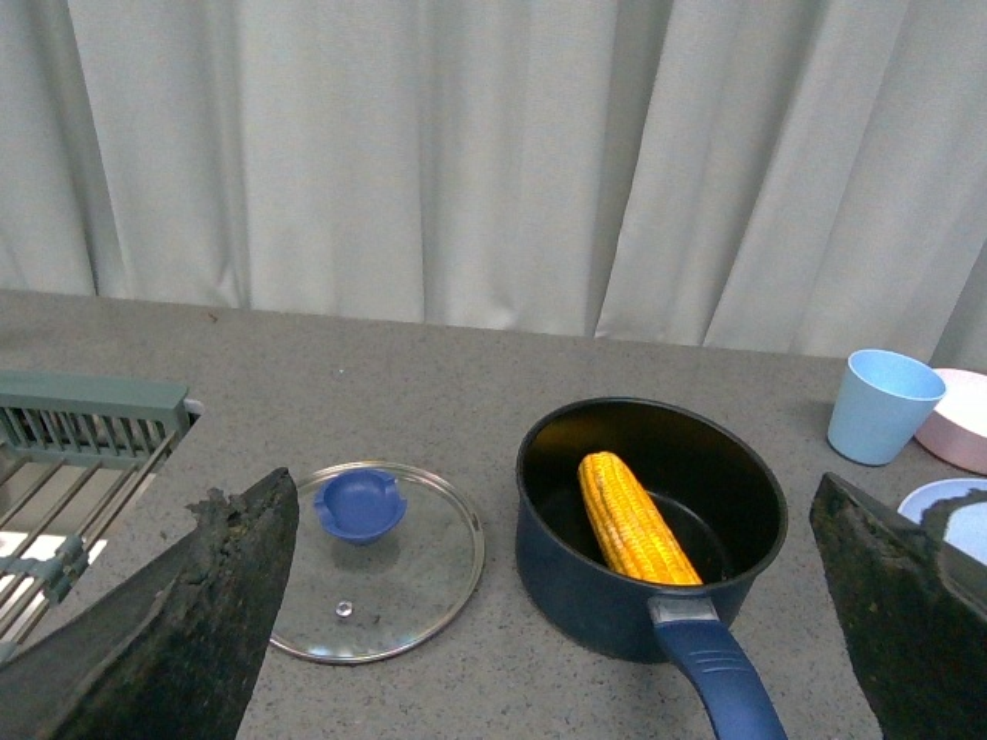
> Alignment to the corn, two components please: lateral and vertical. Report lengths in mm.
Right by 81mm; down by 214mm.
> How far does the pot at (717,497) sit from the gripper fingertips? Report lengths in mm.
388mm.
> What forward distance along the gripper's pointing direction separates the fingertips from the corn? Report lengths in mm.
200mm.
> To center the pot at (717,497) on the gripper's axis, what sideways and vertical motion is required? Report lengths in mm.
Right by 155mm; down by 233mm.
